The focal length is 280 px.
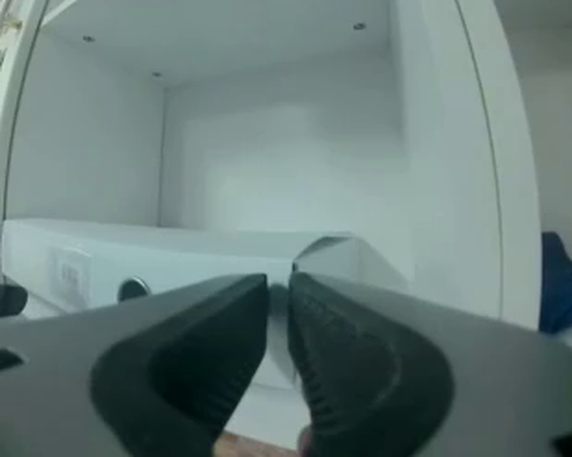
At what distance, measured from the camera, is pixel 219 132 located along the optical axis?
388 millimetres

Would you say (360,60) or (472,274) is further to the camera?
(360,60)

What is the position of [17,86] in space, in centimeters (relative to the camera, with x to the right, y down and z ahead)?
(-29.6, -13.1, 20.2)

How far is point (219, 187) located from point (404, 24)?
1.040 feet

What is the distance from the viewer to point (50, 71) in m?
0.232

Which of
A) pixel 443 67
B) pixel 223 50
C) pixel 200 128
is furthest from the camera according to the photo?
pixel 200 128

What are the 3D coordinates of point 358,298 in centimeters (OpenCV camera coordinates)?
(2.3, 2.3, 9.1)

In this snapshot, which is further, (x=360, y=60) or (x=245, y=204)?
(x=245, y=204)

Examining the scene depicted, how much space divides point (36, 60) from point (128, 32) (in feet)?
0.388

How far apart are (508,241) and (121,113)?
44.0 centimetres

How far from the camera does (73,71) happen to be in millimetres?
257

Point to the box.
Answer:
[147, 259]

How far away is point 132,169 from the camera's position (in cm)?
38.0

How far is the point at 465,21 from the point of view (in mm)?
80

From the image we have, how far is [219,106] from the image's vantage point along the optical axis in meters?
0.383

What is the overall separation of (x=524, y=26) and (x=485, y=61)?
309 millimetres

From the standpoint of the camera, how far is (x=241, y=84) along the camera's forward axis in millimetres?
366

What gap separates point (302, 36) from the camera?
27.0cm
